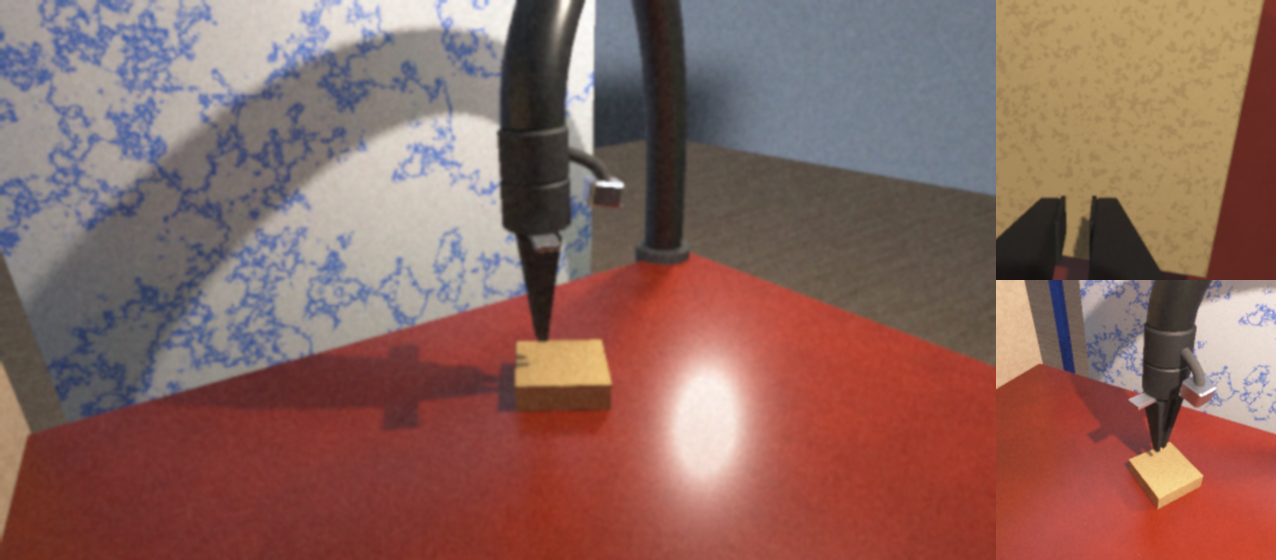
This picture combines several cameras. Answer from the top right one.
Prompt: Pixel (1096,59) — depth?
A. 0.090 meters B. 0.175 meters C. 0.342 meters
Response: B

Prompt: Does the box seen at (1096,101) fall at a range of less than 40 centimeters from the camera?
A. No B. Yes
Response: B

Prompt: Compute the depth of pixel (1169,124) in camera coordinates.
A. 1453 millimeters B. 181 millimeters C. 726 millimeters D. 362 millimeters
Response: B

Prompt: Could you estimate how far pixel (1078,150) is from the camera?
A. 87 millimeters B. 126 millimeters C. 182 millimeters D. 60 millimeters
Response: C

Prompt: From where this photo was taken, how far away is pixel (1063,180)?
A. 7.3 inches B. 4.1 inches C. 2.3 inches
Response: A

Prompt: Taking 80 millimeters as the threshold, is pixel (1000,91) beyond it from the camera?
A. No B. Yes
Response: B

